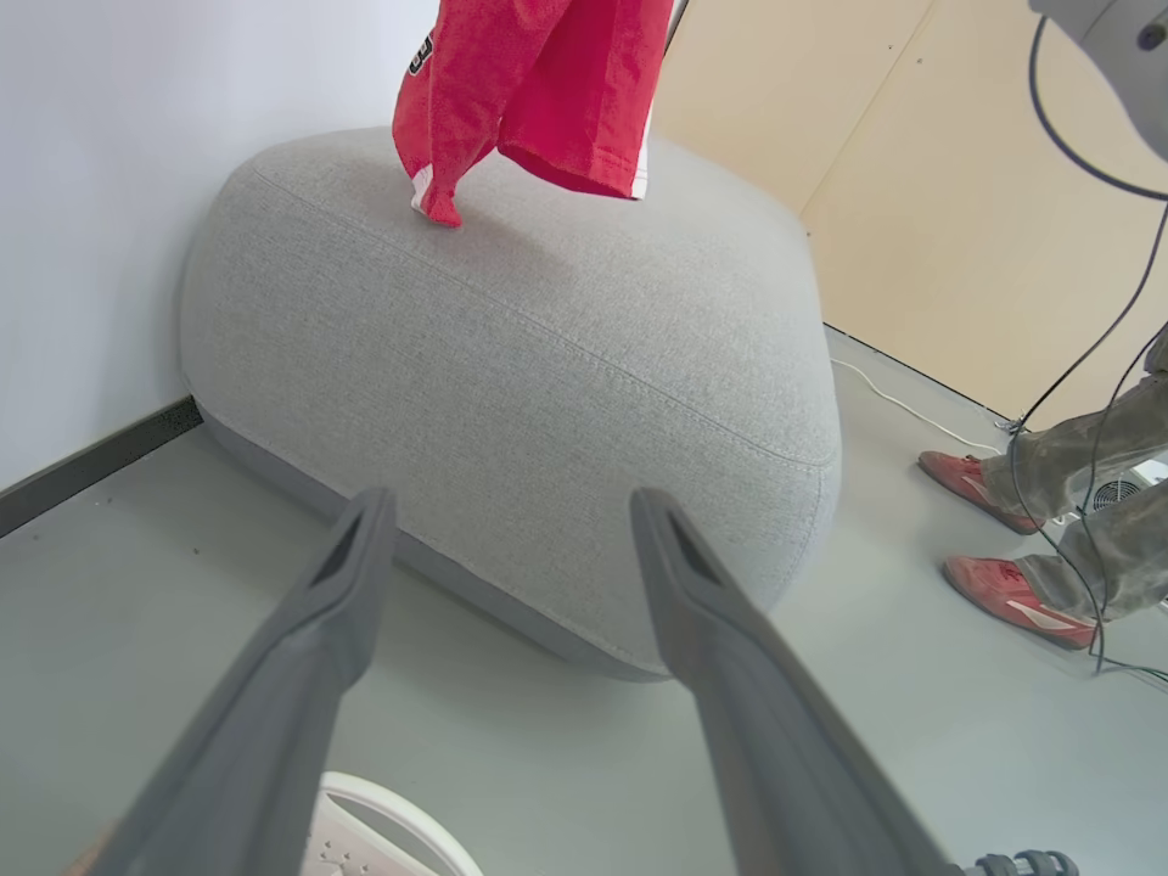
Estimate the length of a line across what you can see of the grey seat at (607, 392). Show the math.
True span ≈ 53.0 cm
Edge pixels: (233, 173), (827, 521)
Span in the image = √((827 − 233)² + (521 − 173)²) = 688 px
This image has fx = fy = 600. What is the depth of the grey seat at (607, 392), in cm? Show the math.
Depth = focal length × true span ÷ span in the image = 600 × 53.0 ÷ 688 = 46.2 cm
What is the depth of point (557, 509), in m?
0.45
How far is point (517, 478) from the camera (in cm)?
45.1
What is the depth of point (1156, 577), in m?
0.85
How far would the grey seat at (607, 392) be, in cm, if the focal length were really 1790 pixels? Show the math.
Depth = focal length × true span ÷ span in the image = 1790 × 53.0 ÷ 688 = 137.9 cm
